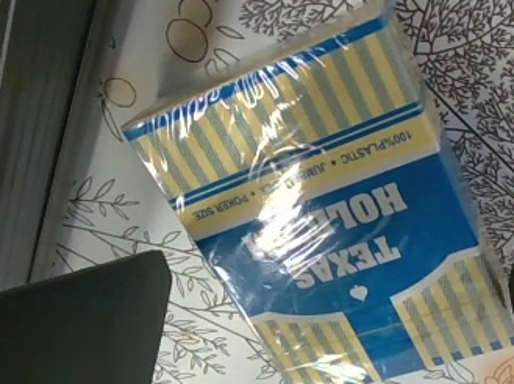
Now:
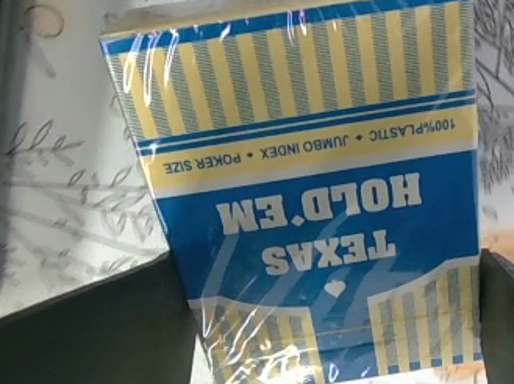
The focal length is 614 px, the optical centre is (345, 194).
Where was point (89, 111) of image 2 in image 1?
[149, 176]
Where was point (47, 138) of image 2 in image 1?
[109, 193]
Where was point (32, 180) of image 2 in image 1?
[91, 226]
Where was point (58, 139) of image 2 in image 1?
[118, 196]
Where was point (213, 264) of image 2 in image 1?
moved
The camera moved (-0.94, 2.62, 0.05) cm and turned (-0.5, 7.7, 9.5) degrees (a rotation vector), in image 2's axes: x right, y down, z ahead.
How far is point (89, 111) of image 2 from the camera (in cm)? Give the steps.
Same point in image 1: (149, 176)
Lens distortion: small
With the camera's turn undone = (149, 176) rotated by (0.5, -7.7, -9.5) degrees = (53, 211)
Shift in y = 211 - 111 = 100 px
Pixels from centre = 211 - 194 = 17 px
Depth = (focal length · move down - pixels from centre · move ahead) / shift = (614 · 2.62 - 17 · 0.05) / 100 = (1608.68 - 0.85) / 100 = 1607.83 / 100 = 16.1 cm
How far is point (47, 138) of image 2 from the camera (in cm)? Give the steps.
Same point in image 1: (109, 193)
Lens distortion: small
With the camera's turn undone = (109, 193) rotated by (0.5, -7.7, -9.5) degrees = (12, 236)
Shift in y = 236 - 138 = 98 px
Pixels from centre = 236 - 194 = 42 px
Depth = (focal length · move down - pixels from centre · move ahead) / shift = (614 · 2.62 - 42 · 0.05) / 98 = (1608.68 - 2.1) / 98 = 1606.58 / 98 = 16.4 cm
